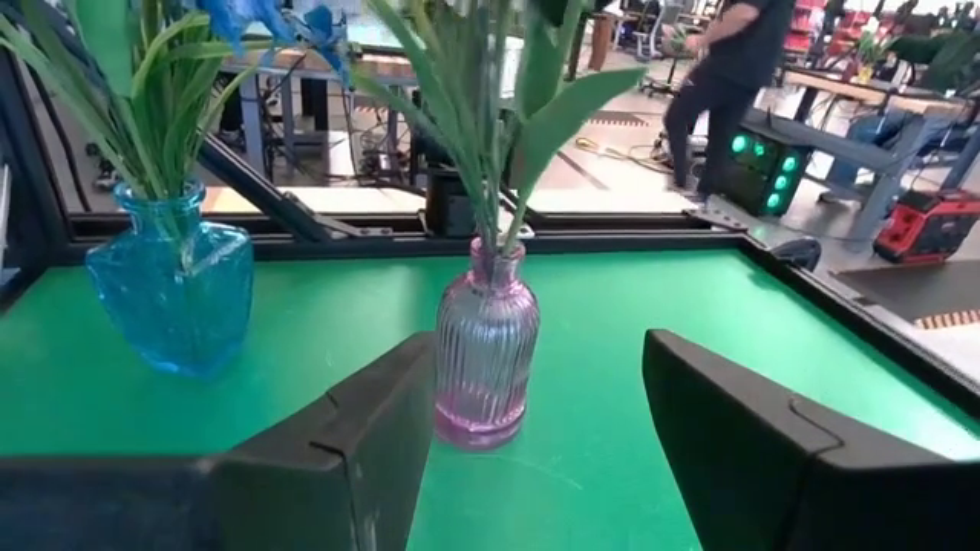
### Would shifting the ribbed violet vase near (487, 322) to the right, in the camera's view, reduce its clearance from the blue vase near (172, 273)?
no

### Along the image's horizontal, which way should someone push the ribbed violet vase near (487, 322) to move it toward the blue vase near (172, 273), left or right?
left

